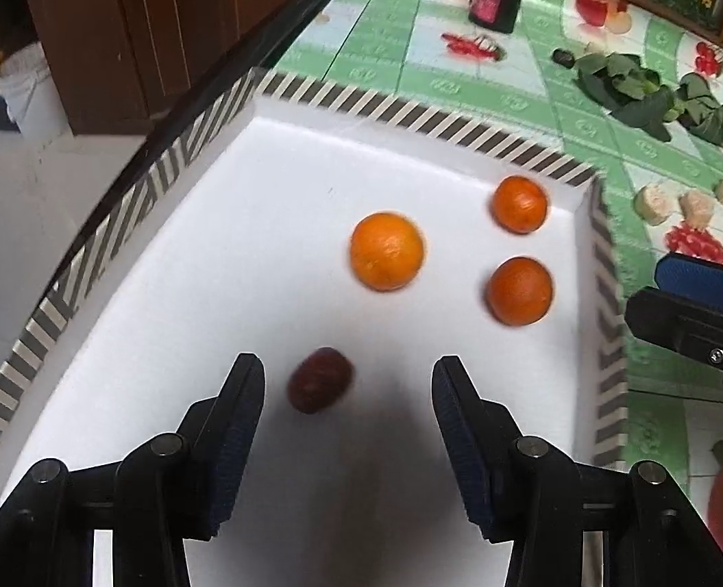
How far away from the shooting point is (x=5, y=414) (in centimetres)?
11.4

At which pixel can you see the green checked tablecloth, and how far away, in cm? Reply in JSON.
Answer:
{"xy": [687, 175], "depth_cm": 29.5}

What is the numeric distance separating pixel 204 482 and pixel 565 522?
6.6cm

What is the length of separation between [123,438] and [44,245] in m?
1.292

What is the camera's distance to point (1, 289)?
3.116 feet

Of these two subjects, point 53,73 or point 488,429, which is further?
point 53,73

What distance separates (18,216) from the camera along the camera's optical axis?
1.100 m

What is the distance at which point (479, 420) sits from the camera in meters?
0.091

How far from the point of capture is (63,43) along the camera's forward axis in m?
0.979

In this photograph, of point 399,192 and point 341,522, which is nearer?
point 341,522

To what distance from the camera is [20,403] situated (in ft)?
0.403

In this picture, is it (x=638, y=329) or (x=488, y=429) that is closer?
(x=488, y=429)

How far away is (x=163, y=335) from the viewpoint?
170 millimetres

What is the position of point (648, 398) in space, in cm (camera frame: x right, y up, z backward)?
(15.1, -5.8, -18.0)

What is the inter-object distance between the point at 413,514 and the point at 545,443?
0.086 meters

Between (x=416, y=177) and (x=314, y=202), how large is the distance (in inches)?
2.51

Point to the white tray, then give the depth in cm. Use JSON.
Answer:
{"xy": [91, 257], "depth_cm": 15.0}

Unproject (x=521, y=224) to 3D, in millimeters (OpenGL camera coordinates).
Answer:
(87, 36, -215)

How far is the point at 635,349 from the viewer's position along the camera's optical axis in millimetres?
197
